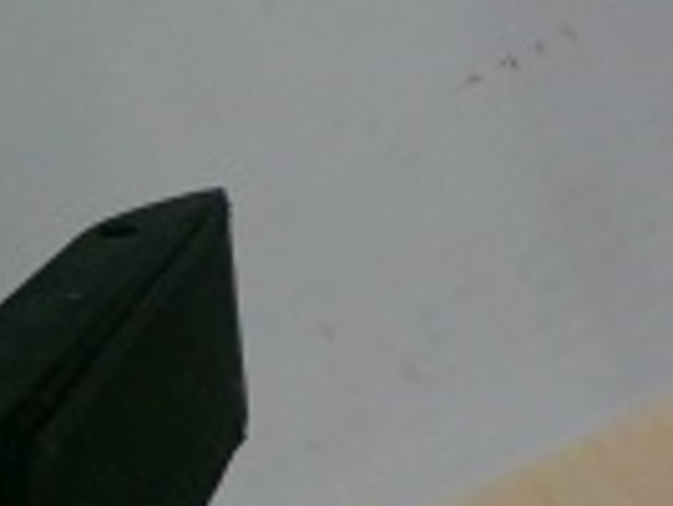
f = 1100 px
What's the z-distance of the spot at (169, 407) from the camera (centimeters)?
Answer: around 8.7 cm
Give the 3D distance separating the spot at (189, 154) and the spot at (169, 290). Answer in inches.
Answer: around 8.8 in
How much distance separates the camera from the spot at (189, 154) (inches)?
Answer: around 12.0 in
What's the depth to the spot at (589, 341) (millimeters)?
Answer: around 327 mm
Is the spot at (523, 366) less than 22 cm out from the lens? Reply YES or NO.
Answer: NO
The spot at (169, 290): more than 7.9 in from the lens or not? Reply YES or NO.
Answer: NO
